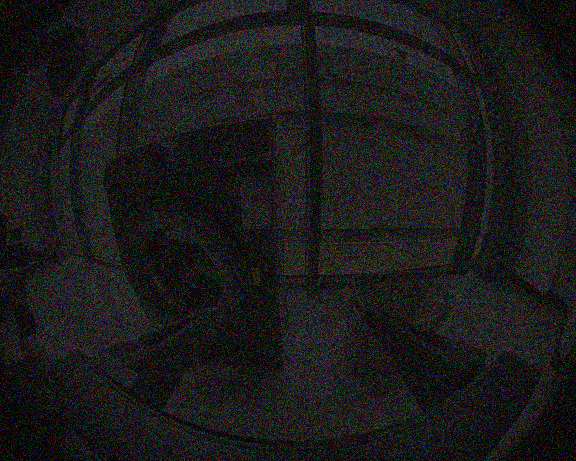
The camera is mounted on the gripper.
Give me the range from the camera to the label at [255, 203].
12.5 inches
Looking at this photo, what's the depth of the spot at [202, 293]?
17.7 inches
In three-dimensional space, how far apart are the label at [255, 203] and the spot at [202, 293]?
14.3 inches
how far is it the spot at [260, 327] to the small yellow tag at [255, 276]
7.4 inches
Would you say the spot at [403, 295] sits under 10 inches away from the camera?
Nope
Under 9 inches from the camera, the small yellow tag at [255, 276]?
Nope
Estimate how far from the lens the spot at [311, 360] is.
21.2 inches
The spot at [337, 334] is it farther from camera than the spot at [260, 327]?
Yep
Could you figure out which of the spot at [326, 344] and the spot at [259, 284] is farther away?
The spot at [326, 344]
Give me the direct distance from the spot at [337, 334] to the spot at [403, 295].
14.5 inches
